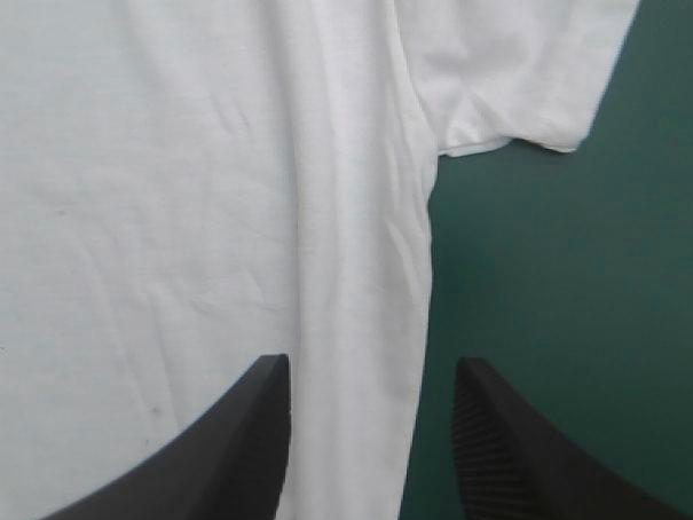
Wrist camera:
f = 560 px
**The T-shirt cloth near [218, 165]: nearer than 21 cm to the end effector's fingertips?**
Yes

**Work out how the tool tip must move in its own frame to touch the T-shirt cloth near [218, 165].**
Left by 6.4 cm, up by 2.2 cm, forward by 13.2 cm

